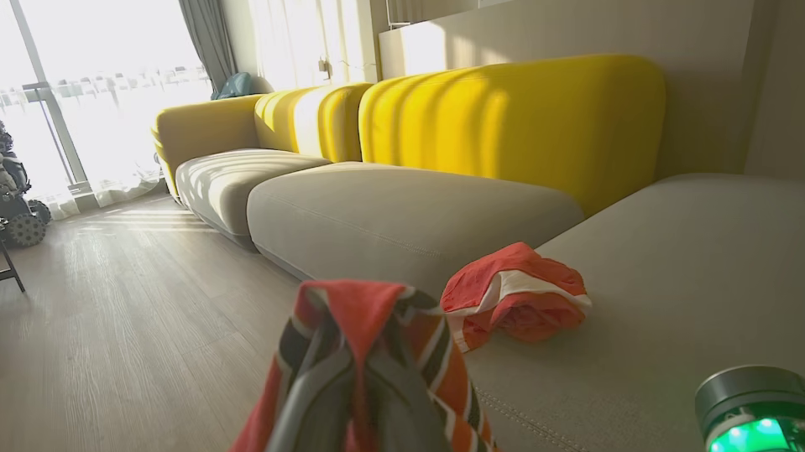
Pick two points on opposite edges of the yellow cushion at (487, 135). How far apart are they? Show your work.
True size ≈ 117.1 cm
Endpoints: (360, 135), (661, 135)
Size in pixels = 661 - 360 = 301 px
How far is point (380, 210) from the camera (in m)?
1.10
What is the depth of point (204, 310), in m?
1.49
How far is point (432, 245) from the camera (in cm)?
90.0
